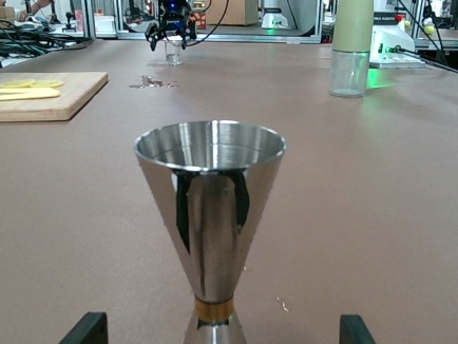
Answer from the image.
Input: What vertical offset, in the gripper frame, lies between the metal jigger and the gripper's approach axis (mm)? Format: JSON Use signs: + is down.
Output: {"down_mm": -66}
